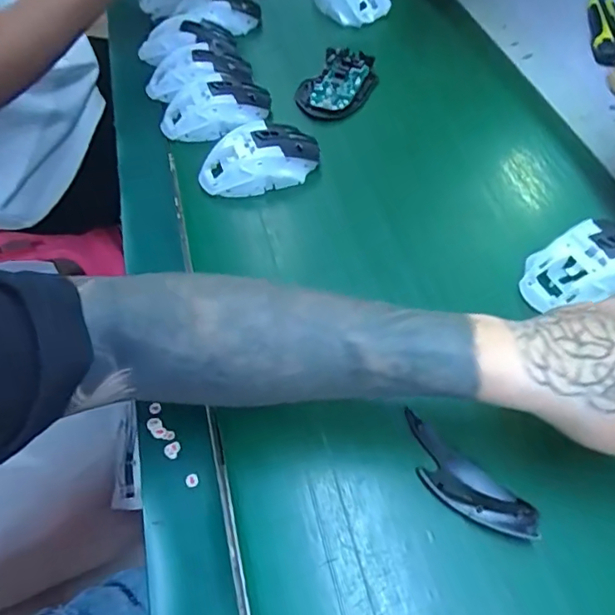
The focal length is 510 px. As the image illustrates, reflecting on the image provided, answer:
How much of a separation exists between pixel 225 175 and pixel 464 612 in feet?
1.269

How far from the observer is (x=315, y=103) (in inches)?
21.75

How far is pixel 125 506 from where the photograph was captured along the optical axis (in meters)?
0.781

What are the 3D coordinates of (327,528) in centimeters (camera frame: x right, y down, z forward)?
(1.3, 13.7, 31.8)

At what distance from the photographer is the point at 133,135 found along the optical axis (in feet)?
1.813

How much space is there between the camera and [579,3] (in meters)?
0.694

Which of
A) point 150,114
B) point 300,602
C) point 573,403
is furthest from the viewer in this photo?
point 150,114

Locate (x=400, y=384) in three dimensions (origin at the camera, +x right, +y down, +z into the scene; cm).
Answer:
(5.0, 4.1, 27.8)

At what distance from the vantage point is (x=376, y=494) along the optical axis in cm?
33.0

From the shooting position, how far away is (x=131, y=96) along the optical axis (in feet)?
1.867

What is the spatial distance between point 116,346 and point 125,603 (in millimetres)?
281

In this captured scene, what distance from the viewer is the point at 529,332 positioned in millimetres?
277

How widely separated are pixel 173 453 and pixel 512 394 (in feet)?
0.725

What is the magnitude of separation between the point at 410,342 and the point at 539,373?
6.7cm

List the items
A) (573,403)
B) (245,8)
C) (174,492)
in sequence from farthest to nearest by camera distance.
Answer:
(245,8) > (174,492) > (573,403)

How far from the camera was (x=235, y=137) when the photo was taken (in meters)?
0.482

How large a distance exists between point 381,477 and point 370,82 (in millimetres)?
445

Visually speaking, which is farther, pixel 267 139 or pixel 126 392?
pixel 267 139

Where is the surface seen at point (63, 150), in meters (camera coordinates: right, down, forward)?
(-0.369, -0.238, 0.779)

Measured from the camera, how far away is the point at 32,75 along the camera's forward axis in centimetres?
54.2

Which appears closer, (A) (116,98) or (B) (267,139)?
(B) (267,139)

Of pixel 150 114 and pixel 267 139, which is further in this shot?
pixel 150 114

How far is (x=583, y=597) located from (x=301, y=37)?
2.281 feet
